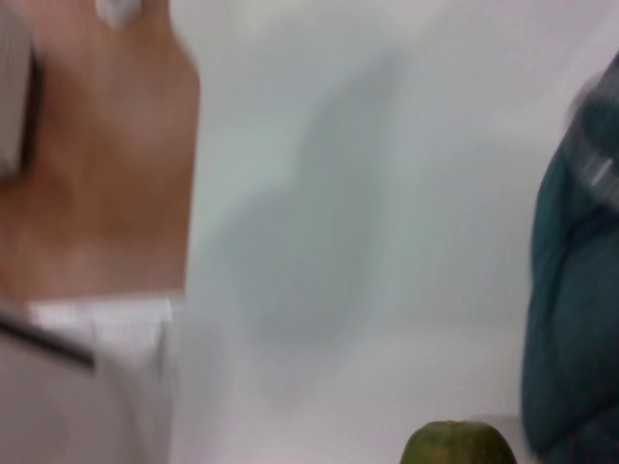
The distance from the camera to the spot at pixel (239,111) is 29 centimeters.
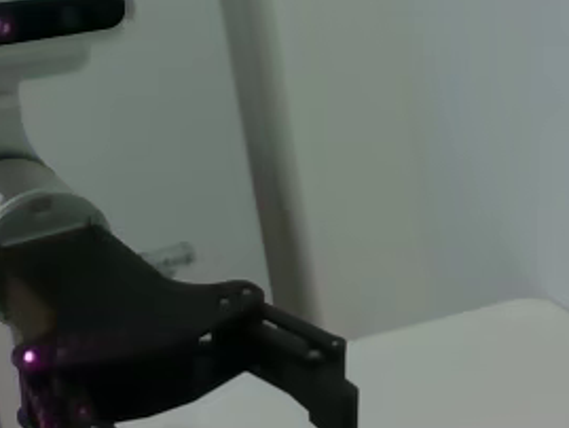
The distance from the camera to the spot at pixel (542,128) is 84 centimeters.
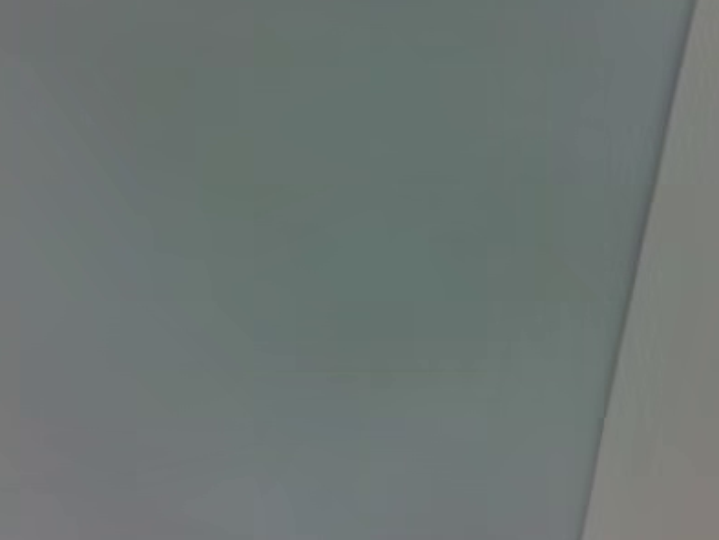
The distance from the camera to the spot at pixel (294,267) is 45 centimeters.
